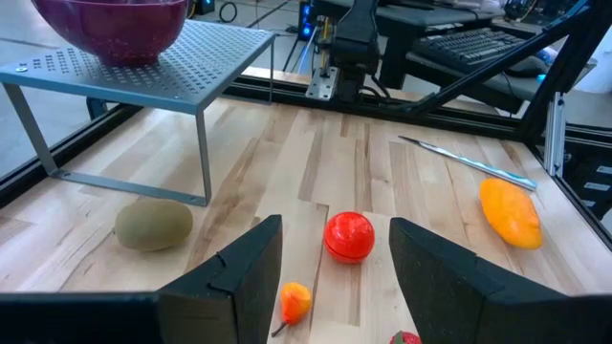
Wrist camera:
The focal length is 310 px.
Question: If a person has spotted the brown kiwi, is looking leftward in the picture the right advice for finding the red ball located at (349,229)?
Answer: no

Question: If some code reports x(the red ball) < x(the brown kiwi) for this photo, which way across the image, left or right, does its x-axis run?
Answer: left

